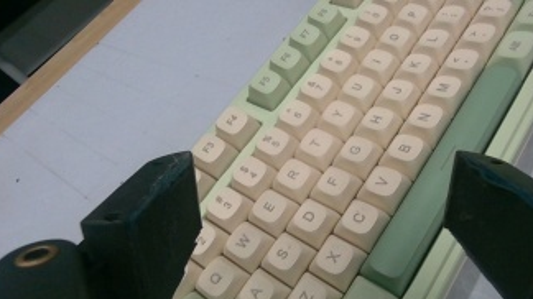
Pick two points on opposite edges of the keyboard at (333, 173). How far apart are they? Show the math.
Actual span: about 11.9 cm
Edge pixels: (222, 115), (443, 230)
Span in pixels = sqrt((443 - 222)^2 + (230 - 115)^2) = 249 px
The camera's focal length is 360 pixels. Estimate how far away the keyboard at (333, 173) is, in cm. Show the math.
Distance from the camera = focal length * actual span / span in pixels = 360 * 11.9 / 249 = 17.2 cm
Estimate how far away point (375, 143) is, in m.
0.164
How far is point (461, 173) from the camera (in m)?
0.099
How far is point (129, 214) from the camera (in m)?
0.072
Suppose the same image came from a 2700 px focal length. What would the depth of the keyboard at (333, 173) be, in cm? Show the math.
Distance from the camera = focal length * actual span / span in pixels = 2700 * 11.9 / 249 = 129.0 cm
